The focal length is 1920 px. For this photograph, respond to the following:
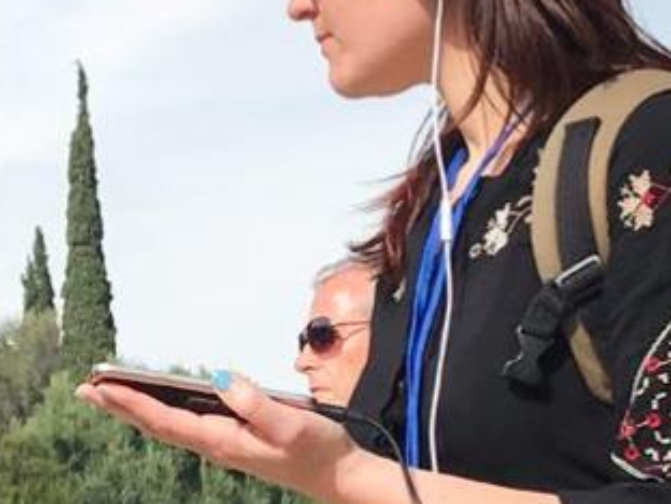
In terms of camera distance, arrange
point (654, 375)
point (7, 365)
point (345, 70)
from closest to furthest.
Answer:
point (654, 375) → point (345, 70) → point (7, 365)

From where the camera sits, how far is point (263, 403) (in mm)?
1415

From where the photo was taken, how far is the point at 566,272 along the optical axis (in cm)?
148

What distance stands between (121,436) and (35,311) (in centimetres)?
1894

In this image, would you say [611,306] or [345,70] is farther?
[345,70]

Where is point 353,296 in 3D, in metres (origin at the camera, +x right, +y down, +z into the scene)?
(0.03, 0.07, 3.19)

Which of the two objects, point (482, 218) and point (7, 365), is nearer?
point (482, 218)

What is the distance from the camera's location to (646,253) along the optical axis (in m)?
1.44

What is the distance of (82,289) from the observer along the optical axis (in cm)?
3172

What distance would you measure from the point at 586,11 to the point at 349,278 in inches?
63.6

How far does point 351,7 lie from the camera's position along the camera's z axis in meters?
1.73

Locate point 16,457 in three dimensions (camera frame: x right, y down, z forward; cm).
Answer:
(-362, 233, 2154)

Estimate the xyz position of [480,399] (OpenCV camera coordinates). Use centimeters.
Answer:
(11, 12, 151)

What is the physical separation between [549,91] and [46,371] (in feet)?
123

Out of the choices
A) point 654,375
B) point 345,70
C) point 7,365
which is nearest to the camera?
point 654,375

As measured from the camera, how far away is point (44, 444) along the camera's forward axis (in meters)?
22.7

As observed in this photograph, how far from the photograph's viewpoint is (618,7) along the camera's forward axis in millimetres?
1672

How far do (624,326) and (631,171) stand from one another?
12 centimetres

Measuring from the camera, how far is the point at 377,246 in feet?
6.65

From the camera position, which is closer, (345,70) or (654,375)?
(654,375)

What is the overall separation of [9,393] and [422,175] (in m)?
37.5

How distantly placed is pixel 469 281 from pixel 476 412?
0.43ft

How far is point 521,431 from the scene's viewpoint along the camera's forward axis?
1494mm
